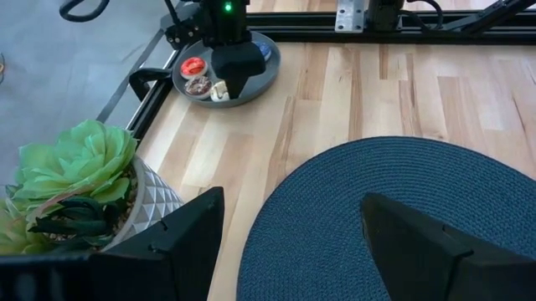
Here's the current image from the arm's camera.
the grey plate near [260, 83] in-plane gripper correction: 2.9 cm to the left, 1.0 cm up
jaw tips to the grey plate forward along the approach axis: 37.7 cm
